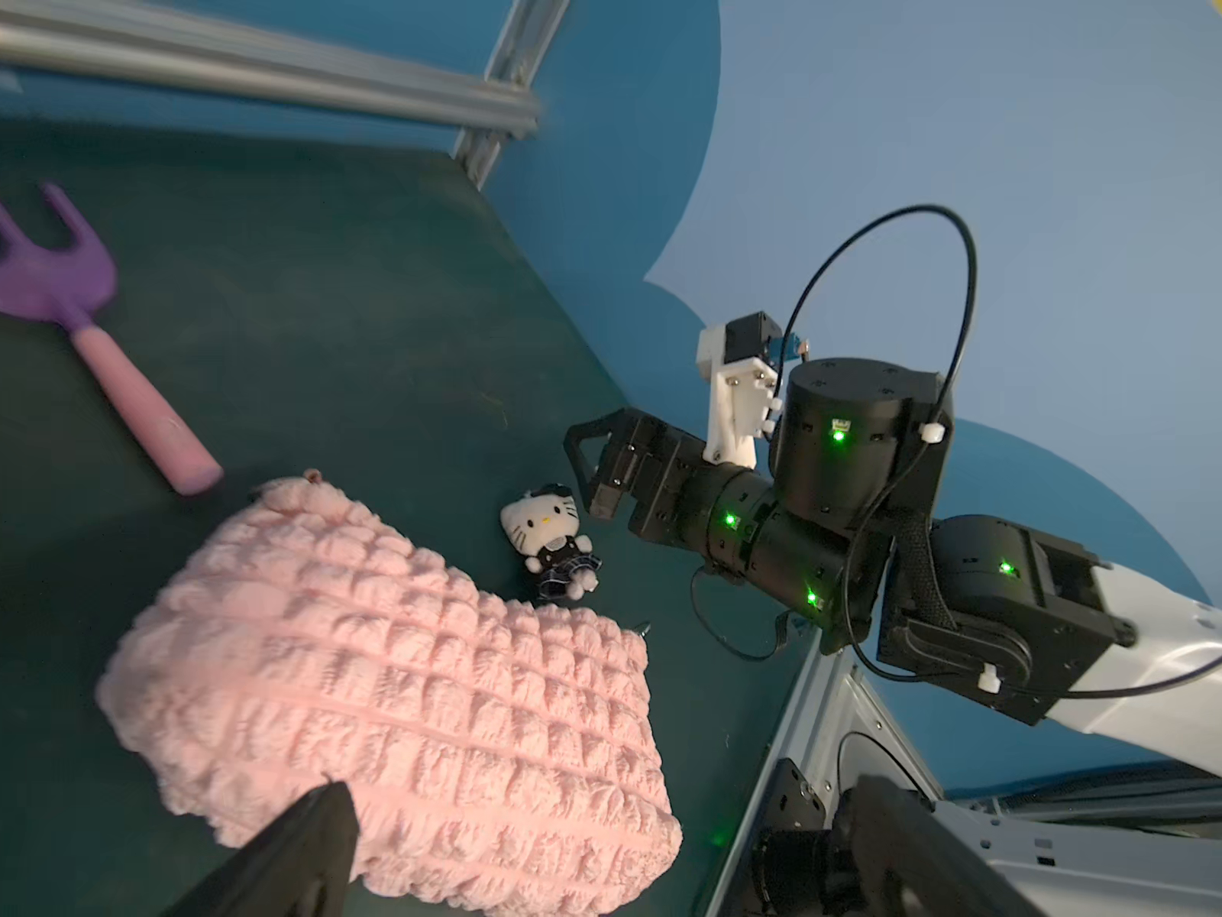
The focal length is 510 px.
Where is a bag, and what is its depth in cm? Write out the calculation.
Location: (396, 682)
Edge pixels: (155, 601), (672, 859)
Size in the image = √((672 − 155)² + (859 − 601)²) = 578 px
True size ≈ 25.3 cm
Distance from the camera = focal length × true size ÷ size in the image = 510 × 25.3 ÷ 578 = 22.3 cm
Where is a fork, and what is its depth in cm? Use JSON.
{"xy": [39, 277], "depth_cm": 28.6}
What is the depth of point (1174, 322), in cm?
39.7
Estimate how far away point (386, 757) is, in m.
0.197
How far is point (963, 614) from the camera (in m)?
0.230
